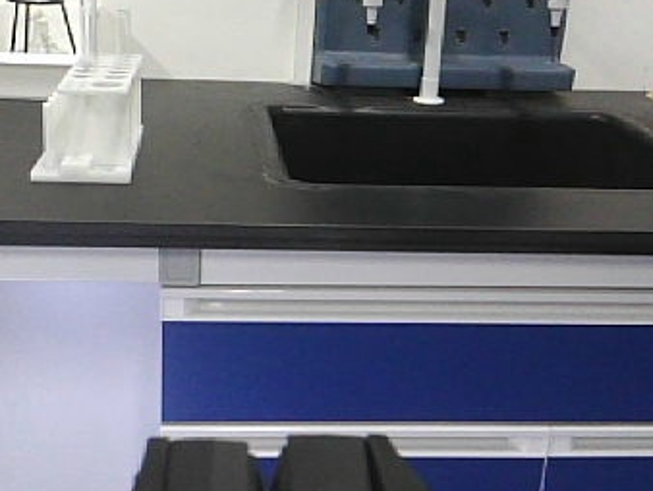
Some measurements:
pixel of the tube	(85, 22)
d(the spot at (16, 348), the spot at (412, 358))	22.3 in
